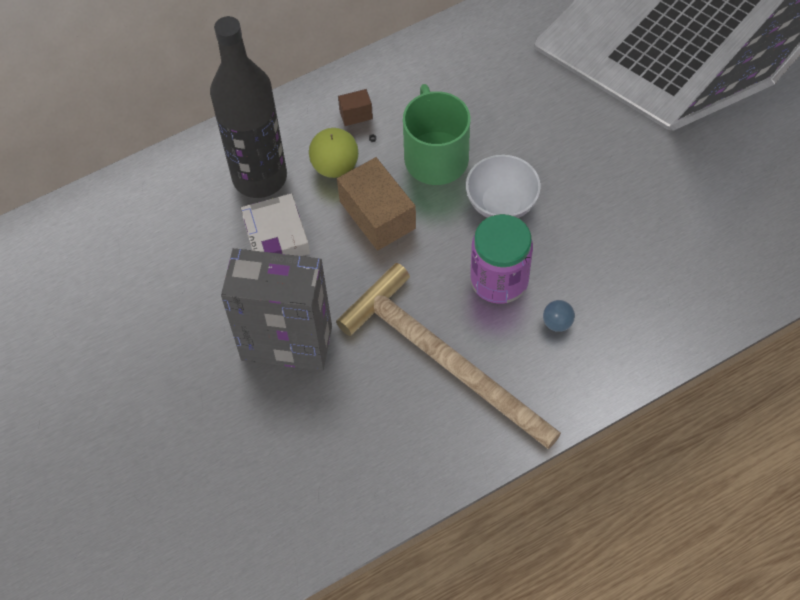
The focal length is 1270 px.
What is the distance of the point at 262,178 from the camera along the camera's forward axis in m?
1.667

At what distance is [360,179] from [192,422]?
0.379 metres

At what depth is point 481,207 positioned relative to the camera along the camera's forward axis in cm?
167.8

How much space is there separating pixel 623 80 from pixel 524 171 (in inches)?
8.55

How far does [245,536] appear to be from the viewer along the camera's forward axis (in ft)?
4.851

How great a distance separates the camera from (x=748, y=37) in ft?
5.905

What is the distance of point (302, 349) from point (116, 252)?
31.4 cm

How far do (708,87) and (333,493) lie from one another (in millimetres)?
760

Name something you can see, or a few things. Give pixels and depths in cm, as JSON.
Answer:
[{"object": "mug", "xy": [436, 127], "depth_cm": 173.6}]

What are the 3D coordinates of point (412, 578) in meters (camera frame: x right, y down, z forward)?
(0.024, 0.526, 2.396)

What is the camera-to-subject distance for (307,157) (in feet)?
5.691

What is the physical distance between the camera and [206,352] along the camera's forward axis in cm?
159.5

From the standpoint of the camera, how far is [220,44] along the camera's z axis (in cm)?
147.2

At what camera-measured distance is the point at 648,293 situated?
63.75 inches

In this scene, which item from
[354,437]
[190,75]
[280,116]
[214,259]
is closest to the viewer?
[354,437]

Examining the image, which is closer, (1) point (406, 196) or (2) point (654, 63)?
(1) point (406, 196)

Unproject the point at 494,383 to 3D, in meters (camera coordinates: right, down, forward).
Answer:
(0.115, 0.101, 1.539)

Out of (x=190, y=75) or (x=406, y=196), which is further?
(x=190, y=75)
